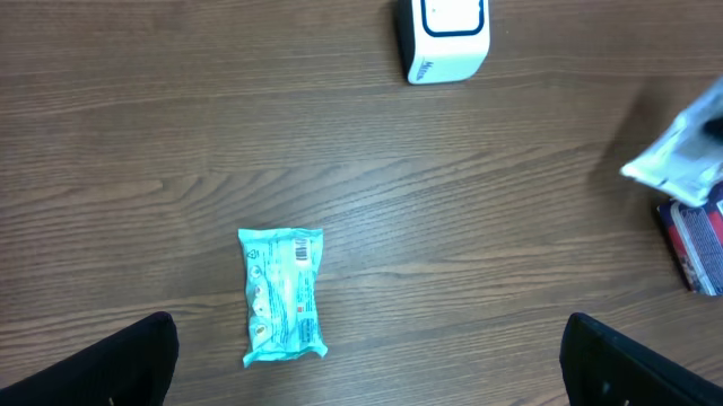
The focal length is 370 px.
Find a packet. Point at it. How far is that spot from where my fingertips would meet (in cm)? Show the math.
Where the fingertips would meet: pixel (360, 333), depth ~ 9.5 cm
Packet: pixel (282, 252), depth ~ 36.7 cm
Forward = object depth - fingertip depth = 36.7 - 9.5 = 27.2 cm
Right of the fingertips ~ -8.0 cm
Down from the fingertips ~ 1.4 cm
Distance = sqrt(forward**2 + right**2 + down**2) = sqrt(27.2**2 + (-8.0)**2 + 1.4**2) = 28.4 cm
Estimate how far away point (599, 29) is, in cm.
51.8
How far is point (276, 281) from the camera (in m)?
0.36
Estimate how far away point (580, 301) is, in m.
0.43
